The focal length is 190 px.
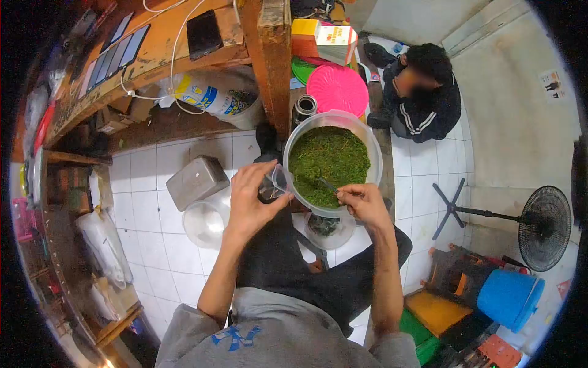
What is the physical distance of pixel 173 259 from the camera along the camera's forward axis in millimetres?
1012

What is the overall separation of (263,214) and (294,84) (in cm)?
57.7

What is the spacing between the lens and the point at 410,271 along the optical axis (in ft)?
3.454

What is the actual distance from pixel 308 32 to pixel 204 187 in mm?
821

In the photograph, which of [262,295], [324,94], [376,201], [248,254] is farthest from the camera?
[324,94]

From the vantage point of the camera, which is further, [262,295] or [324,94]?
[324,94]

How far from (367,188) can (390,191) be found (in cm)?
93.8

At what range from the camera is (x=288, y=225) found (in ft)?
1.710

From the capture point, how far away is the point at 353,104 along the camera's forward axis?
26.21 inches

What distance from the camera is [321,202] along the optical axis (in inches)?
18.94

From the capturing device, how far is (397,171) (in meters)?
1.180

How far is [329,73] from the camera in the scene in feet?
2.060

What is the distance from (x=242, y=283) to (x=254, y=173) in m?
0.290

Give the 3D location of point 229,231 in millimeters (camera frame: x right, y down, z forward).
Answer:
(-125, 88, 316)

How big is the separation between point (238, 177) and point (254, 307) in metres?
0.322

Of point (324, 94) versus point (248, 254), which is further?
point (324, 94)

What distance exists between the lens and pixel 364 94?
2.217ft

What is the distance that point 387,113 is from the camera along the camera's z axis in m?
1.089

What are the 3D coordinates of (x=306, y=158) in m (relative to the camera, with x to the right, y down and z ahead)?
(0.019, -0.068, 0.524)

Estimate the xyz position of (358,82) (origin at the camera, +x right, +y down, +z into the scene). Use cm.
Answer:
(23.9, -40.7, 66.0)

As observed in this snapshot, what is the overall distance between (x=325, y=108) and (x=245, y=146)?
1.949ft

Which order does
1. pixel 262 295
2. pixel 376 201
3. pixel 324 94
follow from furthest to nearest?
pixel 324 94 > pixel 262 295 > pixel 376 201
